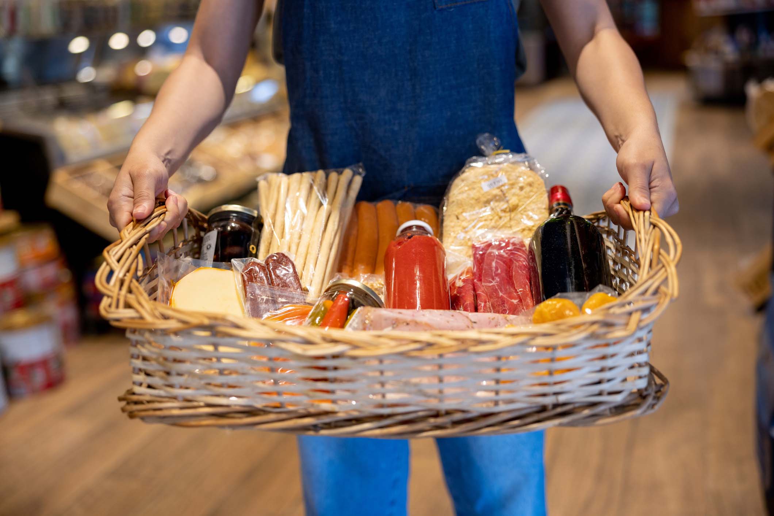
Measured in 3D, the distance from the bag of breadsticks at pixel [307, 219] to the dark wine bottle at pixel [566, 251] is 1 foot.
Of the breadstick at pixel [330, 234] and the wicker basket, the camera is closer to the wicker basket.
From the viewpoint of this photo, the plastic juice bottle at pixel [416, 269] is 4 feet away.
